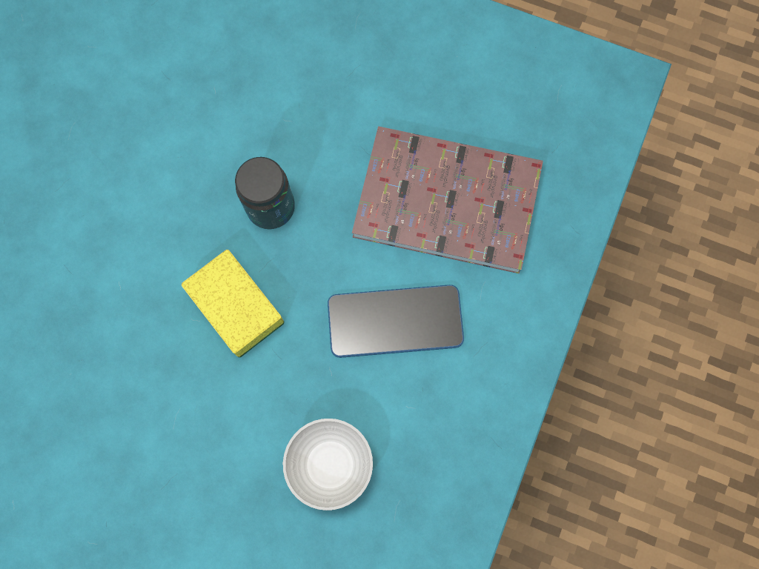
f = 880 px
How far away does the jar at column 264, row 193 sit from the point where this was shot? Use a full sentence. The jar at column 264, row 193 sits 0.996 meters from the camera.
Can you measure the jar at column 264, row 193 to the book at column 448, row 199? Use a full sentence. The vector from the jar at column 264, row 193 to the book at column 448, row 199 has a length of 0.229 meters.
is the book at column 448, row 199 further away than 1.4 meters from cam No
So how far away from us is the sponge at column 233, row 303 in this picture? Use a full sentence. The sponge at column 233, row 303 has a depth from the camera of 1.030 meters.
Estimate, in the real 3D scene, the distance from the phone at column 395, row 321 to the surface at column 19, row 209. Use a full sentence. The vector from the phone at column 395, row 321 to the surface at column 19, row 209 has a length of 0.492 meters.
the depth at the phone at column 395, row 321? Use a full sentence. The phone at column 395, row 321 is at a depth of 1.053 meters.
